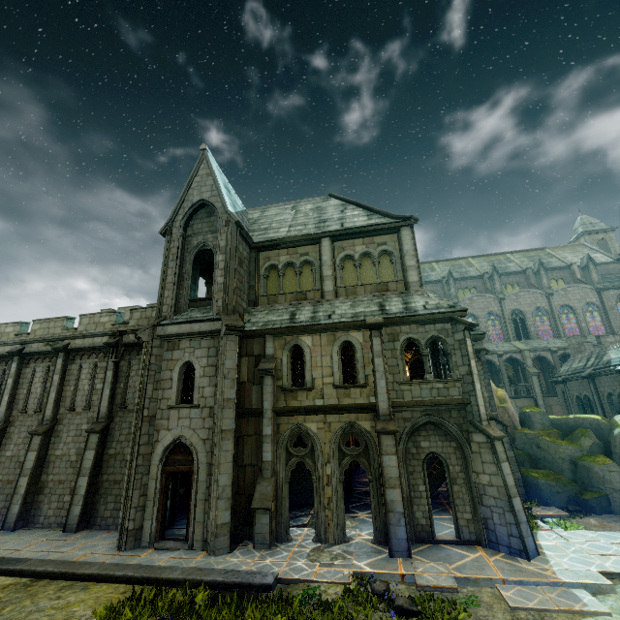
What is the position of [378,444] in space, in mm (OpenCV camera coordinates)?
(2573, 5055, 11680)

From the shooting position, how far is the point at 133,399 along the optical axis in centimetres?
1639

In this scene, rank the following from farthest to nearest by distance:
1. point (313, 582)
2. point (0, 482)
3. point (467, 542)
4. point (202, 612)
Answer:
point (0, 482)
point (467, 542)
point (313, 582)
point (202, 612)

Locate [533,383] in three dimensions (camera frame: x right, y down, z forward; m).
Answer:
(26.25, 8.60, 36.44)

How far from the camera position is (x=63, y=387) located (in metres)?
17.5

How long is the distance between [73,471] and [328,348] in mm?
14397

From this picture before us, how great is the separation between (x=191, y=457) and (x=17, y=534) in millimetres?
9364

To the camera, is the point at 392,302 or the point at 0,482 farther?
the point at 0,482

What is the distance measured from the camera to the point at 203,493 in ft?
39.7

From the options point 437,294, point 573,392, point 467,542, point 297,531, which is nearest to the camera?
point 467,542

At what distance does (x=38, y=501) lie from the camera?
1538cm

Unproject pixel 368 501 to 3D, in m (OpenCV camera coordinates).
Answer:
(3.19, 10.41, 16.86)

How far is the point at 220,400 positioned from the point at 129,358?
7.75 meters

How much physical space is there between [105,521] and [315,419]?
1110 cm

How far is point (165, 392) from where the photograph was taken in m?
13.8

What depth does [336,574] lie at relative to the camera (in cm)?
930

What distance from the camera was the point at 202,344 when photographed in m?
14.1

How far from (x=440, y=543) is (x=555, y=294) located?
43803mm

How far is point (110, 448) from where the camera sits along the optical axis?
51.4 feet

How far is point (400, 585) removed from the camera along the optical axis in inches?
352

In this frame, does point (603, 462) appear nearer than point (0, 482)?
Yes

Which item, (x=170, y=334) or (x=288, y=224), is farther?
(x=288, y=224)

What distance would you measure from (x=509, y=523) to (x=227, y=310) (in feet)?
43.3
